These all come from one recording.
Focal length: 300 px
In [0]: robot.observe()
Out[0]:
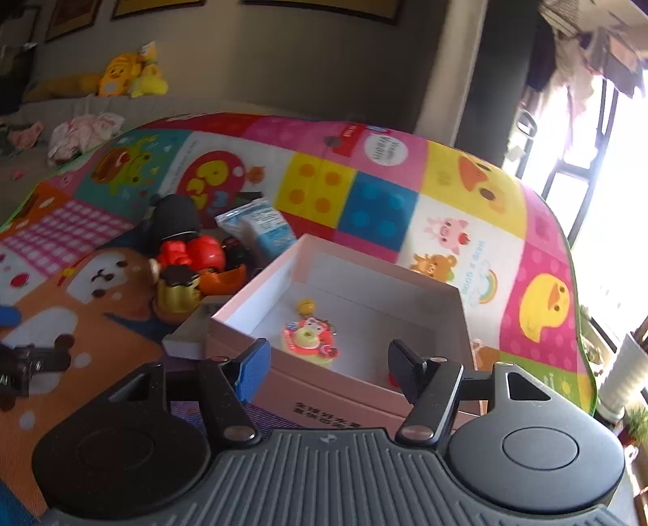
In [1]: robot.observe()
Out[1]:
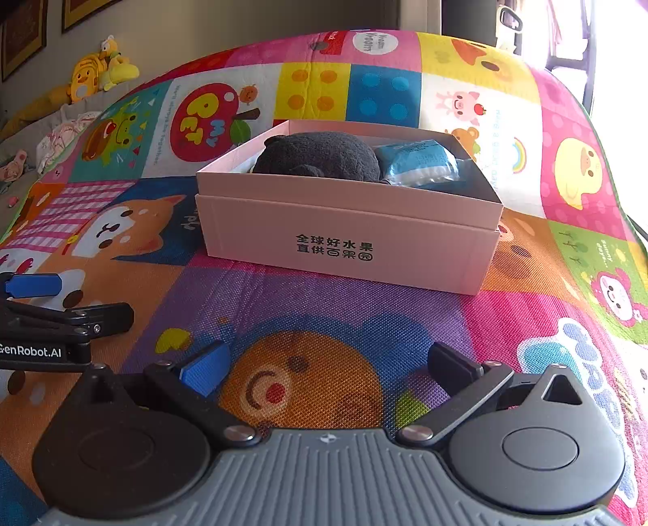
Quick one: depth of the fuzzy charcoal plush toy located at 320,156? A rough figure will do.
174 millimeters.
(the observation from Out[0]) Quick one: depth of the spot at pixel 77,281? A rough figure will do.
260 millimeters.
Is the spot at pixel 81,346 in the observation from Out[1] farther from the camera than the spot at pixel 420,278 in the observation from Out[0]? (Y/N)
N.
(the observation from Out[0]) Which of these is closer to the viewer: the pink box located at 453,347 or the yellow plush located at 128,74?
The pink box.
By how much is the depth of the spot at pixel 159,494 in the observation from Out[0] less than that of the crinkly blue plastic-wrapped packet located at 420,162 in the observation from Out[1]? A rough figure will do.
175 millimeters.
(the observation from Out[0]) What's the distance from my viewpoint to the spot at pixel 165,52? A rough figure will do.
1032 millimeters.
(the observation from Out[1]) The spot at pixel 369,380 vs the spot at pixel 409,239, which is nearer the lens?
The spot at pixel 369,380.
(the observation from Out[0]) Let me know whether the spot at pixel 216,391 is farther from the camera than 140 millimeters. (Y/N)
N.
